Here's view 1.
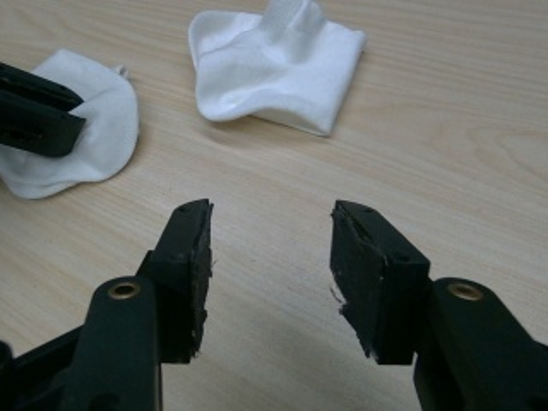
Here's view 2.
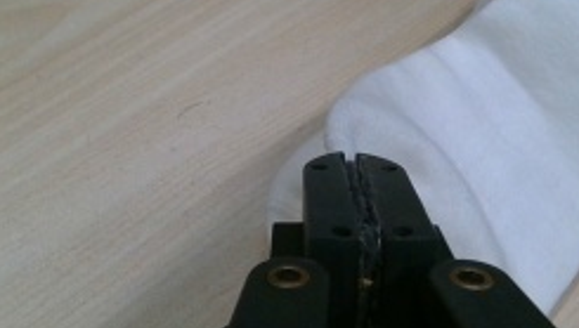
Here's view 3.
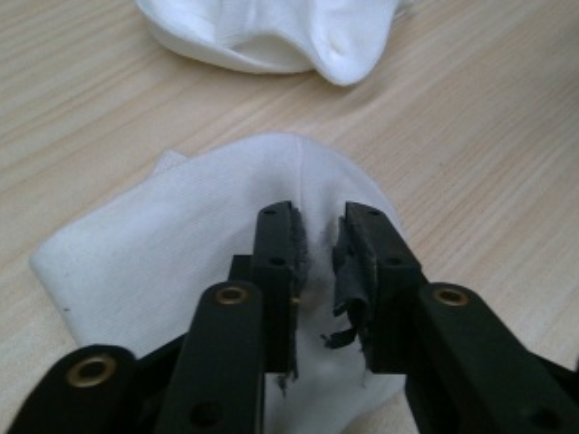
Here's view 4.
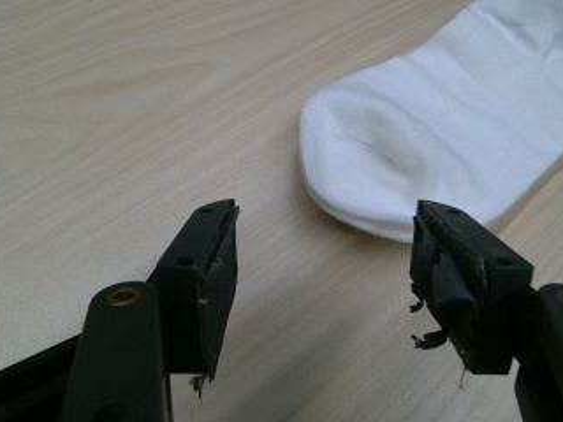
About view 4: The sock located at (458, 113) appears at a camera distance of 0.16 m.
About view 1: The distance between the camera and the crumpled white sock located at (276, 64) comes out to 0.20 m.
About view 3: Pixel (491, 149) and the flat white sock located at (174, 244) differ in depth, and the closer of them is the flat white sock located at (174, 244).
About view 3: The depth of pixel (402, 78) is 0.16 m.
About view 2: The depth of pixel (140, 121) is 0.16 m.
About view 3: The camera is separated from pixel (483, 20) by 0.18 m.
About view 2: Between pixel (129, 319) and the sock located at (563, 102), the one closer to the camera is pixel (129, 319).
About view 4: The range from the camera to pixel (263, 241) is 0.13 m.
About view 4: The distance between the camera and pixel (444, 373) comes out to 0.12 m.
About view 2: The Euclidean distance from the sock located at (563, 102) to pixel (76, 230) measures 0.16 m.
